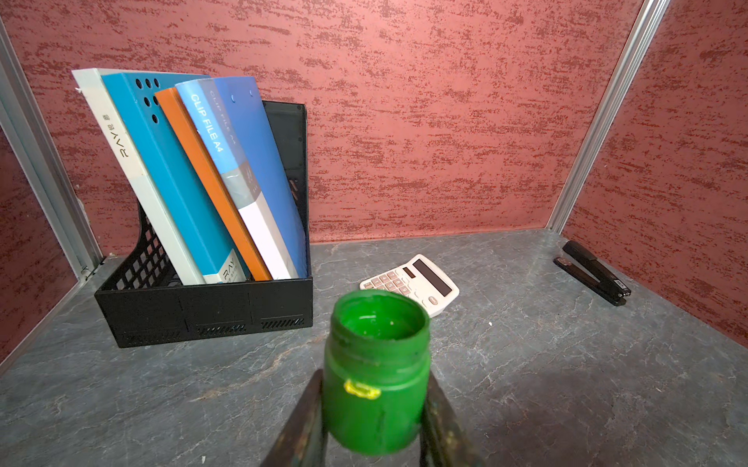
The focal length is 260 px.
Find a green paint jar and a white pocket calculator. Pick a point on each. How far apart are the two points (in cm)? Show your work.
Green paint jar: pixel (367, 427), depth ≈ 6.7 cm
White pocket calculator: pixel (417, 279), depth ≈ 49.3 cm
Offset across the image ≈ 9.4 cm
Depth offset = 49.3 - 6.7 = 42.6 cm
Distance = √(offset across the image² + depth offset²) = √(9.4² + 42.6²) = 43.6 cm
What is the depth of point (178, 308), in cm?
34.1
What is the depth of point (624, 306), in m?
0.53
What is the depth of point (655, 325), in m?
0.50
